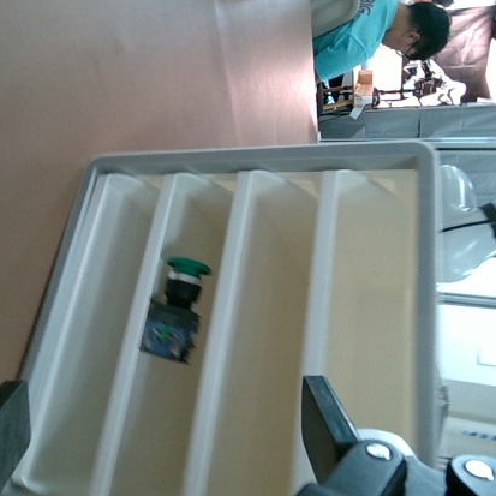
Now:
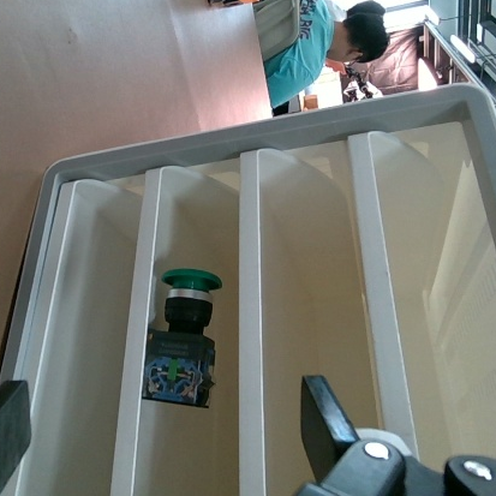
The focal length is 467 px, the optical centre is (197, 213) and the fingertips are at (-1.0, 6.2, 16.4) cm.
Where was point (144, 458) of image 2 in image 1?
[137, 394]
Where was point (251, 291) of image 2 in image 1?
[228, 284]
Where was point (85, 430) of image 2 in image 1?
[98, 368]
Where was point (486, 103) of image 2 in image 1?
[433, 161]
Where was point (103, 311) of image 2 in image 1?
[122, 278]
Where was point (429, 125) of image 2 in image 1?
[391, 169]
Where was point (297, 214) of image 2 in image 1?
[286, 220]
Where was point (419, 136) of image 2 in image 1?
[385, 175]
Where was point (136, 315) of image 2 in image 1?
[141, 289]
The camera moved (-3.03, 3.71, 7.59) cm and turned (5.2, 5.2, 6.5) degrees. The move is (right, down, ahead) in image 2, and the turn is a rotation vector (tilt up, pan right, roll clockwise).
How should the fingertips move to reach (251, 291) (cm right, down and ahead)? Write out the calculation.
Match in image 1: (228, 284)
Lens distortion: small
Corrected for the turn = (228, 284) rotated by (-5.2, -5.2, -6.5) degrees = (196, 326)
Parallax in x = 196 - 251 = -55 px
Pixels from centre = 196 - 197 = -1 px
Depth = (focal length · move right - pixels from centre · move ahead) / parallax = (467 · (-3.03) - (-1) · 7.59) / (-55) = (-1415.01 - (-7.59)) / (-55) = -1407.42 / (-55) = 25.6 cm
Right of the camera = (x - centre x) · depth / focal length = (251 - 197) · 25.6 / 467 = 3.0 cm
Down from the camera = (y - centre y) · depth / focal length = (291 - 213) · 25.6 / 467 = 4.3 cm
From the fingertips = (right, down, depth) - fingertips = (3.0, 4.3, 25.6) - (-1.0, 6.2, 16.4) = (4.0, -1.9, 9.2) cm
Would the fingertips close on that exact spot? no
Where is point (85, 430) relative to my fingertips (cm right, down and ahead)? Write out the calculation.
Match in image 1: (98, 368)
Lens distortion: small
Corrected for the turn = (98, 368) rotated by (-5.2, -5.2, -6.5) degrees = (70, 434)
Parallax in x = 70 - 85 = -15 px
Pixels from centre = 70 - 197 = -127 px
Depth = (focal length · move right - pixels from centre · move ahead) / parallax = (467 · (-3.03) - (-127) · 7.59) / (-15) = (-1415.01 - (-963.93)) / (-15) = -451.08 / (-15) = 30.1 cm
Right of the camera ≈ -7.2 cm
Down from the camera ≈ 14.2 cm
From the fingertips = (right, down, depth) - fingertips = (-7.2, 14.2, 30.1) - (-1.0, 6.2, 16.4) = (-6.2, 8.0, 13.7) cm
Would the fingertips close on that exact spot? no
